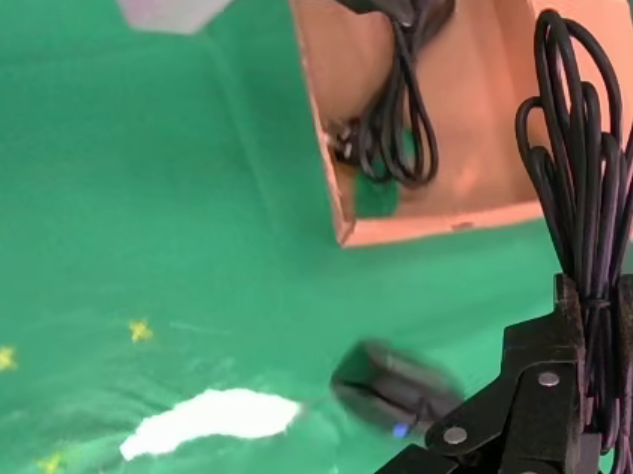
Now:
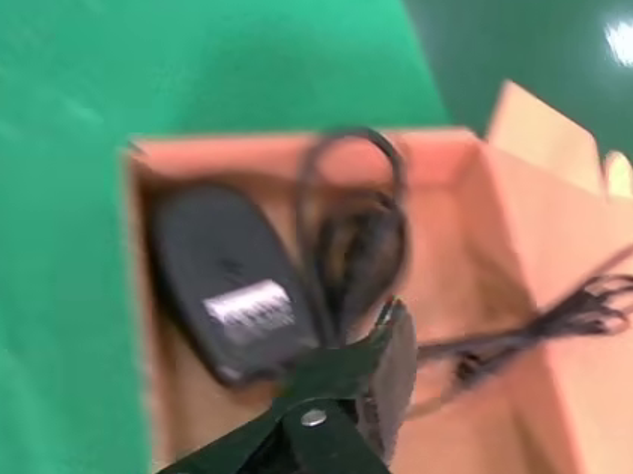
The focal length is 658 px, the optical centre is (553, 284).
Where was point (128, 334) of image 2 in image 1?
[272, 37]
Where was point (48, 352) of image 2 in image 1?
[225, 41]
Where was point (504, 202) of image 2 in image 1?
out of view
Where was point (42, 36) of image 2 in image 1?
out of view
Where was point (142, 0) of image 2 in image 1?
out of view
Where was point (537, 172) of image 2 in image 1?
out of view
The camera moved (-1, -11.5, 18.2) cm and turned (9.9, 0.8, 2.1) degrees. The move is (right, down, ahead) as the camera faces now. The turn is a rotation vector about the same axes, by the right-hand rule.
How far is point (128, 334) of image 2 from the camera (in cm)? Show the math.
In image 1: (272, 37)
Lens distortion: small
Without the rotation = (272, 37) rotated by (-9.9, -0.8, -2.1) degrees = (268, 169)
Shift in y = 169 - 334 = -165 px
Pixels from centre = 169 - 284 = -115 px
Depth = (focal length * move down - pixels from centre * move ahead) / shift = (658 * (-11.5) - (-115) * 18.2) / (-165) = (-7567 - (-2093)) / (-165) = -5474 / (-165) = 33.2 cm
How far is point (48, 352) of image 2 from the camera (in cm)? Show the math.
In image 1: (225, 41)
Lens distortion: small
Without the rotation = (225, 41) rotated by (-9.9, -0.8, -2.1) degrees = (222, 174)
Shift in y = 174 - 352 = -178 px
Pixels from centre = 174 - 284 = -110 px
Depth = (focal length * move down - pixels from centre * move ahead) / shift = (658 * (-11.5) - (-110) * 18.2) / (-178) = (-7567 - (-2002)) / (-178) = -5565 / (-178) = 31.3 cm
